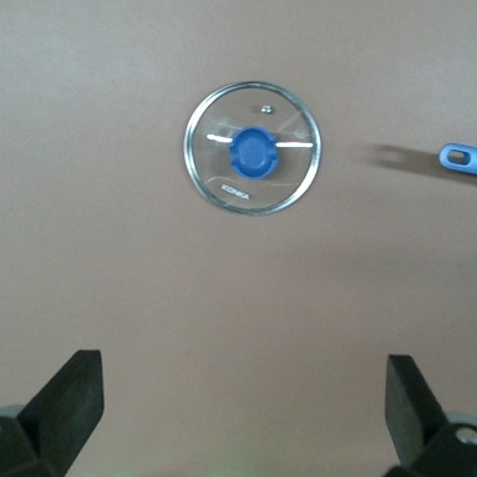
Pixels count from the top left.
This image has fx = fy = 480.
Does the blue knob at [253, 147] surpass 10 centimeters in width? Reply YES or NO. NO
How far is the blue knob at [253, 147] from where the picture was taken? 56.3 centimeters
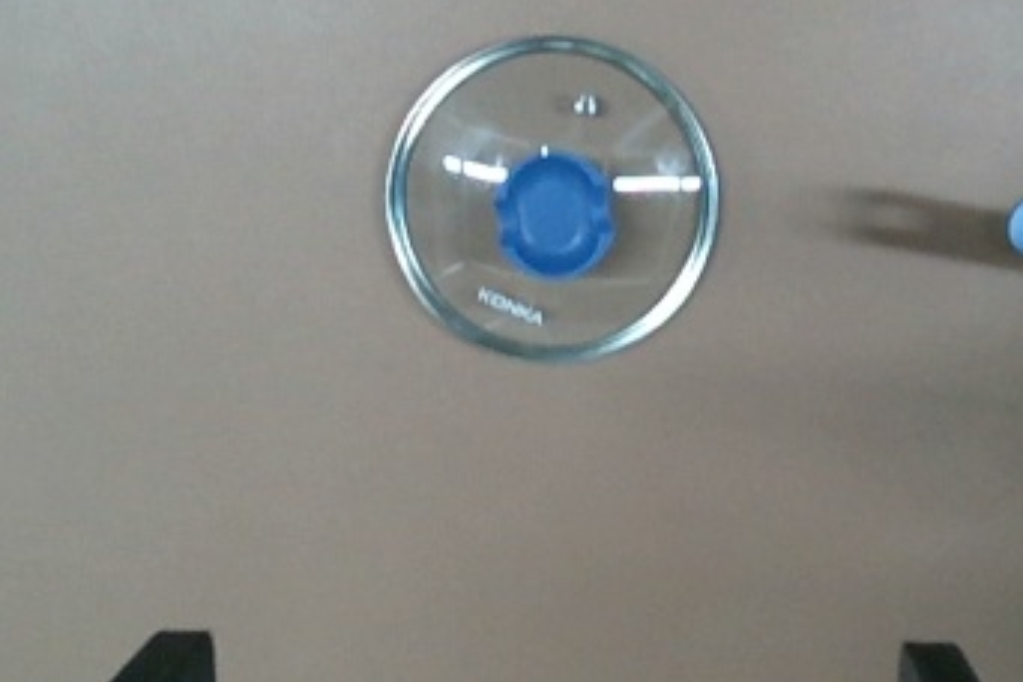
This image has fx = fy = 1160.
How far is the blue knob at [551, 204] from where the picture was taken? 55.2 centimeters
